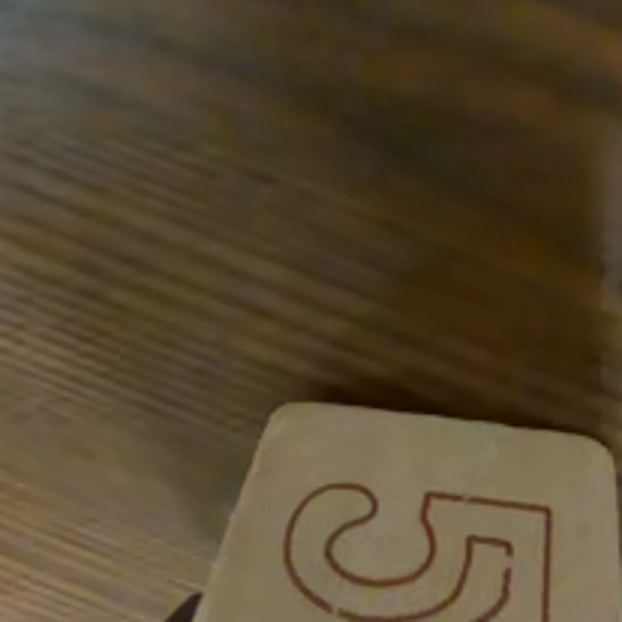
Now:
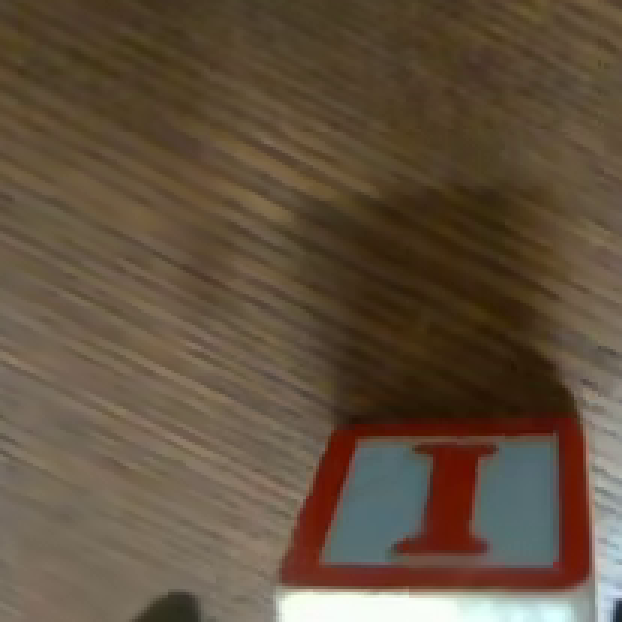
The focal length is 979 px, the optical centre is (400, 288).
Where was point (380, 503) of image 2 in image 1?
out of view
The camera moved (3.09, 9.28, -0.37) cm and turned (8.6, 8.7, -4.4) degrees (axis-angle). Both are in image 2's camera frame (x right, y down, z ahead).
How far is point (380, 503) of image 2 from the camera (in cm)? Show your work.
Match in image 1: out of view, so can't triangulate
Depth ≈ 10.0 cm
